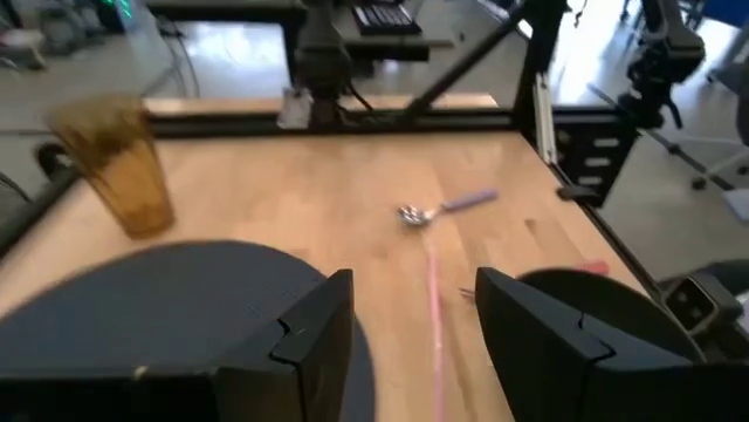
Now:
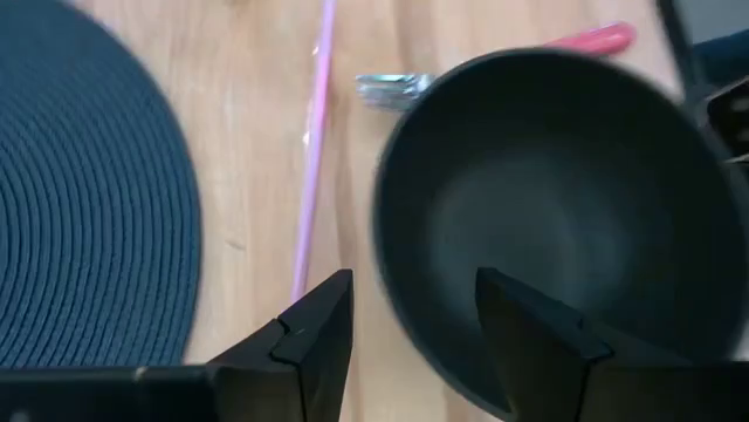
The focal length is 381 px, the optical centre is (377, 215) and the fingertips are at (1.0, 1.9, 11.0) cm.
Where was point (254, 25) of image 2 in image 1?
[392, 268]
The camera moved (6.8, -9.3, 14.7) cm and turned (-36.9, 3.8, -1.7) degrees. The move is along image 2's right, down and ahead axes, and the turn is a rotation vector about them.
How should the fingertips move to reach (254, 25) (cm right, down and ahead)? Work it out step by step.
In image 1: (392, 268)
Lens distortion: small
Corrected for the turn = (392, 268) rotated by (36.9, -3.8, 1.7) degrees = (368, 4)
Disparity in x = 368 - 254 = 114 px
Pixels from centre = 368 - 377 = -9 px
Depth = (focal length * move right - pixels from centre * move ahead) / disparity = (381 * 6.8 - (-9) * 14.7) / 114 = (2590.8 - (-132.3)) / 114 = 2723.1 / 114 = 23.9 cm
Right of the camera = (x - centre x) * depth / focal length = (254 - 377) * 23.9 / 381 = -7.7 cm
Down from the camera = (y - centre y) * depth / focal length = (25 - 215) * 23.9 / 381 = -11.9 cm
From the fingertips = (right, down, depth) - fingertips = (-7.7, -11.9, 23.9) - (1.0, 1.9, 11.0) = (-8.7, -13.8, 12.9) cm
Between the fingers? no
